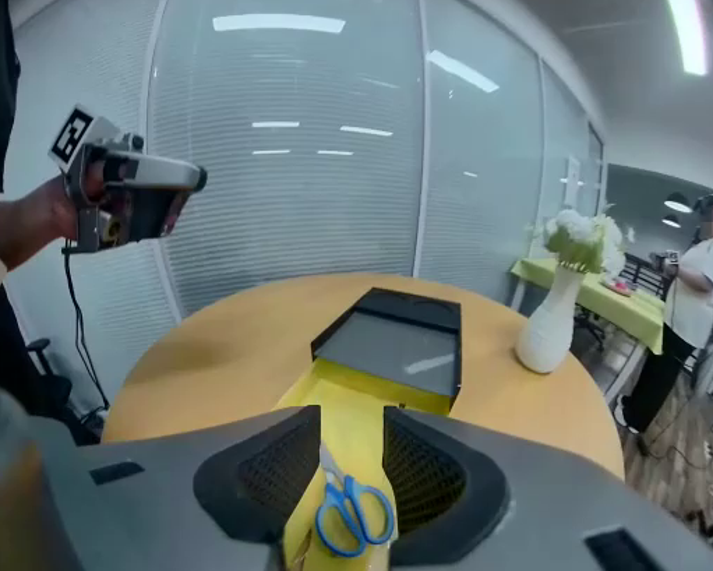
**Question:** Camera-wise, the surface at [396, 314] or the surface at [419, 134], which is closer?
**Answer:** the surface at [396, 314]

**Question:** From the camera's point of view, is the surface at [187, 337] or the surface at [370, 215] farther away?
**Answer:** the surface at [370, 215]

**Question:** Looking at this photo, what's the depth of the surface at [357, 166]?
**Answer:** 79.4 cm

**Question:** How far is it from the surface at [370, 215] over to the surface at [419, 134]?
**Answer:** 43.6 cm

